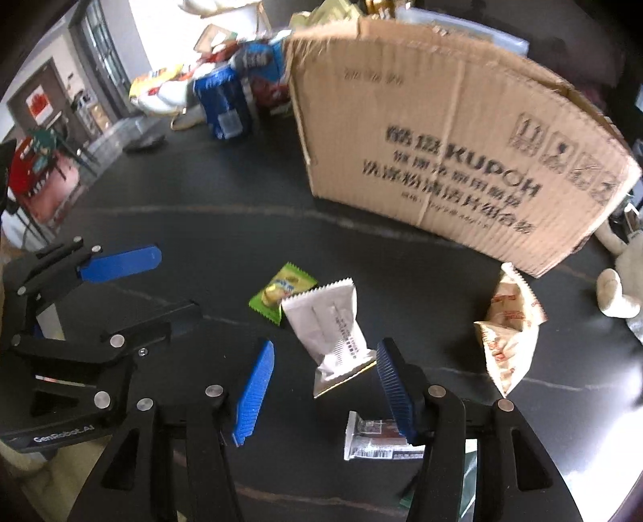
Note to self: check how much farther the spot at pixel column 256, row 444 is from the camera than the spot at pixel column 128, row 365.
[A] 6.4 cm [B] 3.0 cm [C] 0.6 cm [D] 1.4 cm
Answer: [A]
The spot at pixel column 363, row 272 and the spot at pixel column 208, row 394: which of them is farther from the lens?
[A] the spot at pixel column 208, row 394 [B] the spot at pixel column 363, row 272
Answer: [B]
Estimate how far from the lens the spot at pixel column 370, row 323 is.
[A] 16.9 cm [B] 4.2 cm [C] 8.4 cm
Answer: [A]
Report the depth value at the spot at pixel column 291, row 174.
[A] 15.6 cm [B] 24.4 cm [C] 38.4 cm
Answer: [B]
I'd like the distance from the camera to the spot at pixel column 213, row 332.
[A] 17.6 cm [B] 29.0 cm
Answer: [A]
how far between the spot at pixel column 370, row 323 and the spot at pixel column 256, row 444
[A] 11.8 cm [B] 1.6 cm [C] 3.1 cm [D] 6.1 cm
Answer: [A]
